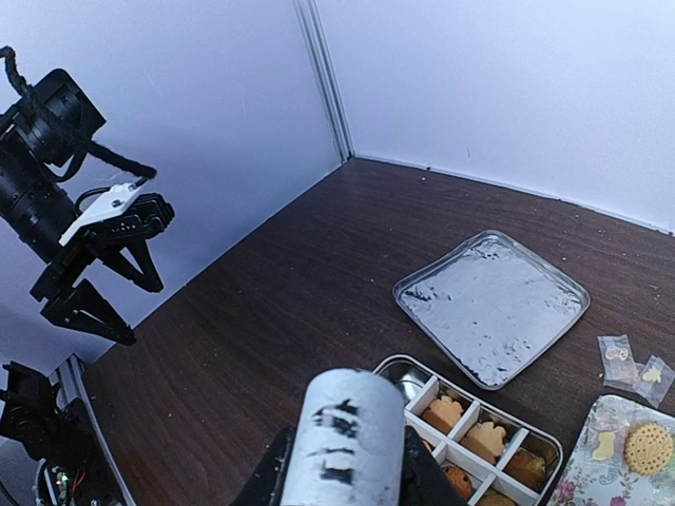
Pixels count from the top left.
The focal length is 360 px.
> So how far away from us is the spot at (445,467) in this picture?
Roughly 26.2 cm.
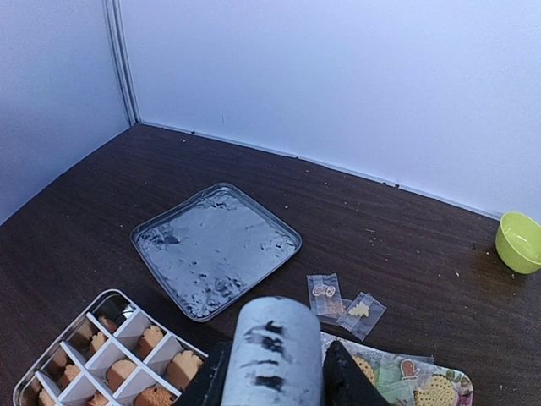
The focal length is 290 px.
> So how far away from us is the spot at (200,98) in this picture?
Roughly 59.9 cm.
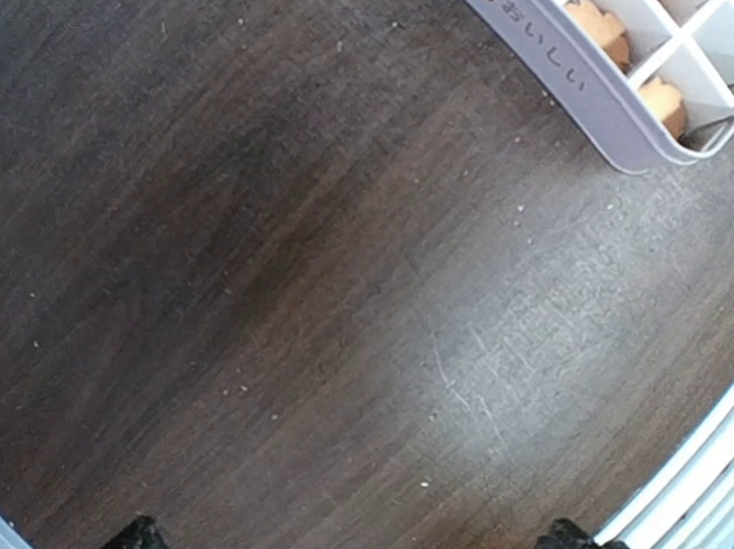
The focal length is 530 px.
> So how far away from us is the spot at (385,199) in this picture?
Roughly 23.8 cm.
